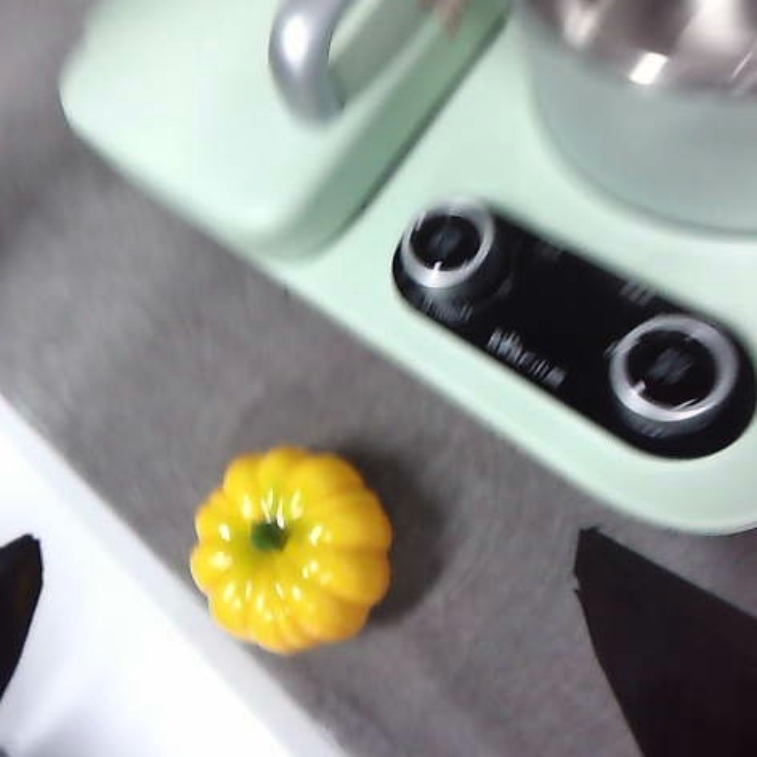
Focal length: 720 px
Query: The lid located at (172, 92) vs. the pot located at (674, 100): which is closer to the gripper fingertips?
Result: The pot.
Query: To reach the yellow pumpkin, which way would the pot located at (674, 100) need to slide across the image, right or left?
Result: Left.
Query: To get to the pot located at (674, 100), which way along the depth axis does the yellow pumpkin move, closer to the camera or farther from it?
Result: Closer.
